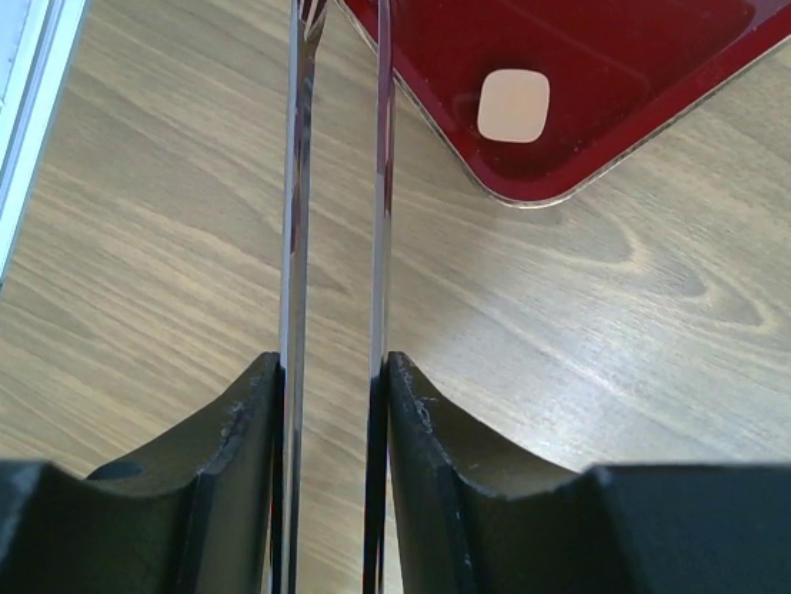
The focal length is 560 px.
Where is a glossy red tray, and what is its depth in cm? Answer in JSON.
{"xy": [634, 36], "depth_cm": 21.9}
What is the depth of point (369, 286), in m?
0.271
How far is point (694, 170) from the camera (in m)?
0.232
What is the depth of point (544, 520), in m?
0.044
